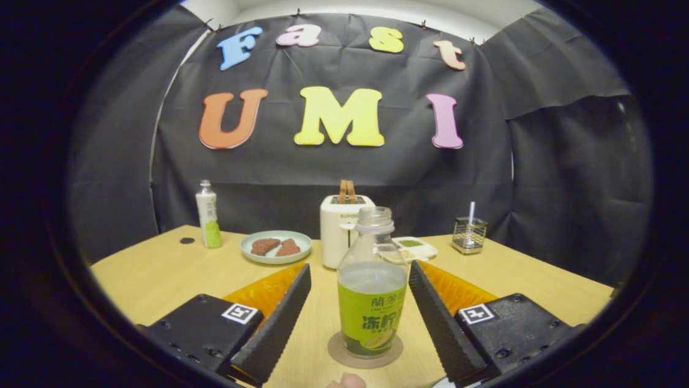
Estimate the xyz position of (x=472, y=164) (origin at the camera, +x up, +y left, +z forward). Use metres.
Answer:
(0.148, -0.566, 0.736)

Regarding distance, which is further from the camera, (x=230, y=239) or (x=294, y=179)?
(x=294, y=179)

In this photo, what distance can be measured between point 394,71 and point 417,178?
584mm

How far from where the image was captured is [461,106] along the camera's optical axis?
0.726 meters

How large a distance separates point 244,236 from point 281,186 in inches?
9.44

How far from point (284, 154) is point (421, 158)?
0.520 meters

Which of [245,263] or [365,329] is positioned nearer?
[365,329]

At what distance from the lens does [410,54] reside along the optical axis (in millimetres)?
721

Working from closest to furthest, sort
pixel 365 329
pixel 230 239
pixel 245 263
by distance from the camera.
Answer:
pixel 365 329 → pixel 245 263 → pixel 230 239

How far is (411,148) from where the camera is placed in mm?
715

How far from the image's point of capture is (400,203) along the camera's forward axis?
71.6cm

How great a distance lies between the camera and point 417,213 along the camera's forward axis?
2.370 ft

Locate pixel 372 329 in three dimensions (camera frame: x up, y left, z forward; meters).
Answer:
(-0.140, -0.021, 0.135)

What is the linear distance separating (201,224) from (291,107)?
570 mm

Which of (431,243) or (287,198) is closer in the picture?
(431,243)

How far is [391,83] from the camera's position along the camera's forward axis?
2.350 ft

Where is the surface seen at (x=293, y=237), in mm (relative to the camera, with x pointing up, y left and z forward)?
(-151, 155, 573)

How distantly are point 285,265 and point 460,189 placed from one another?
28.86 inches

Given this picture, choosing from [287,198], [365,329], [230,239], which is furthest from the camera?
[287,198]

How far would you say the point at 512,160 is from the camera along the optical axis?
2.411 feet

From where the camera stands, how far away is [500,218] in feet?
2.450

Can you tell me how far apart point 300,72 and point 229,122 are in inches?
15.14

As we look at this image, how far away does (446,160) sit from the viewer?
72.7cm
